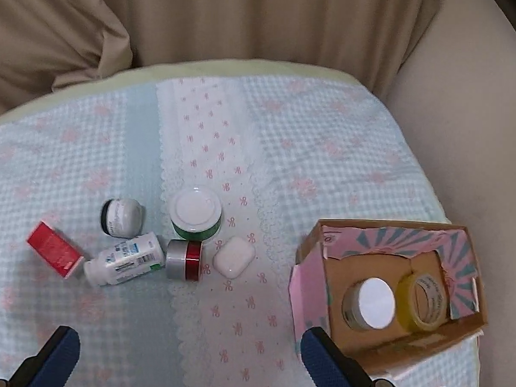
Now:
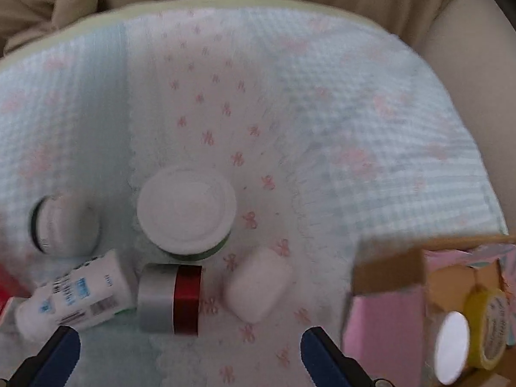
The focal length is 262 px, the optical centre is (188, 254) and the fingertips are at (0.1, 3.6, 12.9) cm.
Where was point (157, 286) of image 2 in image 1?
[177, 252]
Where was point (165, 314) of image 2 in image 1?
[181, 268]
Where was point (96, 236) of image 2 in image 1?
[139, 227]
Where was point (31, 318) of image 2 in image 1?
[97, 266]
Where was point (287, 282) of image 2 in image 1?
[252, 257]
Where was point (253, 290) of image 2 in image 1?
[231, 259]
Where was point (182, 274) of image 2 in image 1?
[190, 246]
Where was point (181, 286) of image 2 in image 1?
[190, 252]
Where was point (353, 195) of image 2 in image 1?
[299, 208]
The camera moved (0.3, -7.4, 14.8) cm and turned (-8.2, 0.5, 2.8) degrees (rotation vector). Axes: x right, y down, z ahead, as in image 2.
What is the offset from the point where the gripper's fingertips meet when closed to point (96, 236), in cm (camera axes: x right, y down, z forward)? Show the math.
Same point in image 1: (139, 227)
Lens distortion: small
Without the rotation = (139, 227) rotated by (8.2, -0.5, -2.8) degrees = (133, 191)
Shift in y = 191 - 236 = -45 px
Pixels from centre = 191 - 254 = -63 px
Depth = (focal length × move down - pixels from centre × move ahead) / shift = (262 × (-7.4) - (-63) × 14.8) / (-45) = (-1938.8 - (-932.4)) / (-45) = -1006.4 / (-45) = 22.4 cm
Right of the camera ≈ -8.2 cm
Down from the camera ≈ -1.7 cm
Offset = (right, down, depth) - fingertips = (-8.2, -1.7, 22.4) - (0.1, 3.6, 12.9) = (-8.3, -5.3, 9.5) cm
Between the fingers? no
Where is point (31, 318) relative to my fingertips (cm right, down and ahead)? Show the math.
Same point in image 1: (97, 266)
Lens distortion: too large to triangulate
Depth ≈ 17.7 cm
Right of the camera ≈ -12.5 cm
Down from the camera ≈ 5.0 cm
Offset = (right, down, depth) - fingertips = (-12.5, 5.0, 17.7) - (0.1, 3.6, 12.9) = (-12.6, 1.4, 4.8) cm
Between the fingers? no
